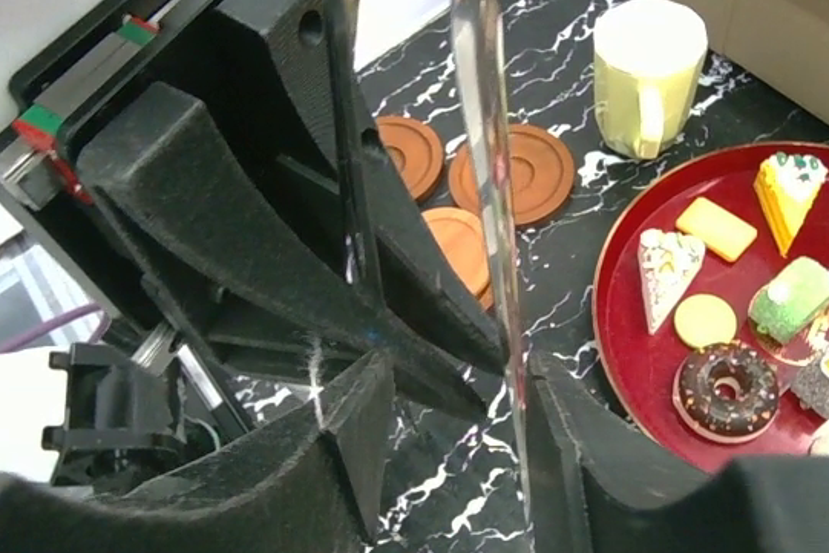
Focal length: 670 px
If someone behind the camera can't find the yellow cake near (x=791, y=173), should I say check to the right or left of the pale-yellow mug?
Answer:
Right
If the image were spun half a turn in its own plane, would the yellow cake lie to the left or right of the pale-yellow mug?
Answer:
Left
